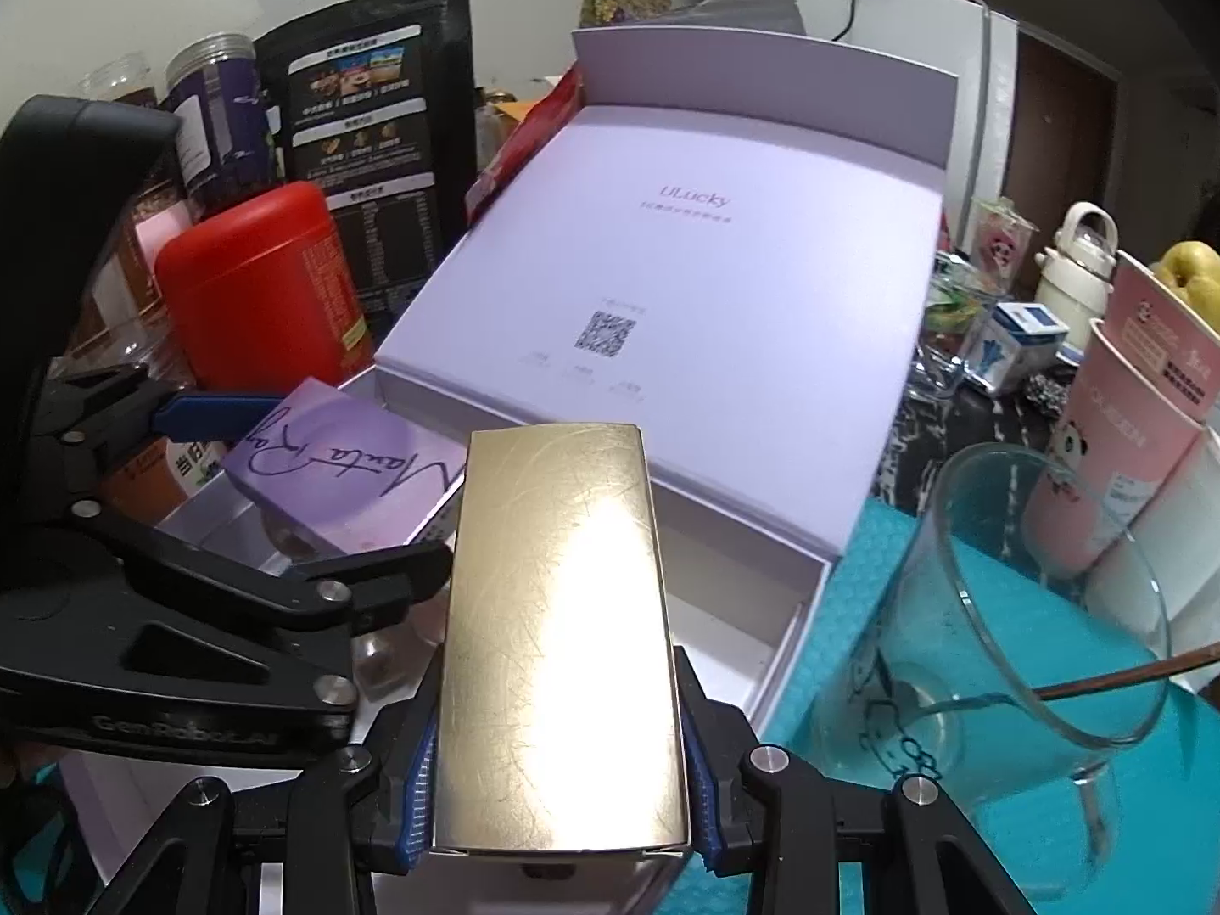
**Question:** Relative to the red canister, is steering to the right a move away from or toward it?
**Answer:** Away from

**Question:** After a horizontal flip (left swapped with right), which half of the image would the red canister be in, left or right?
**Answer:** Right

